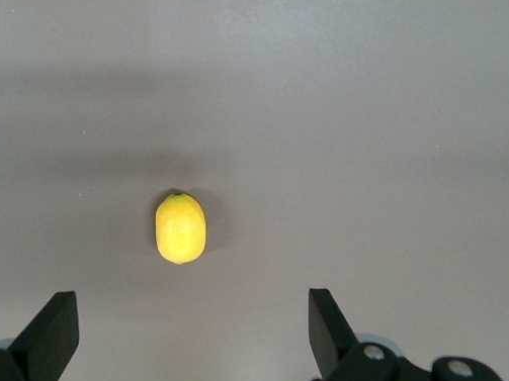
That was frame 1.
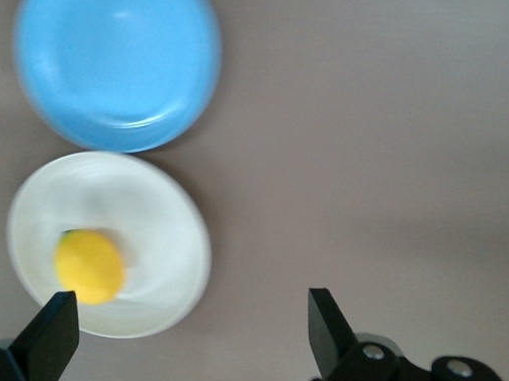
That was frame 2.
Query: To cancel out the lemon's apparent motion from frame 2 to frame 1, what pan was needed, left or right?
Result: right
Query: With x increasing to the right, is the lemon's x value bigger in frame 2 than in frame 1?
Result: no
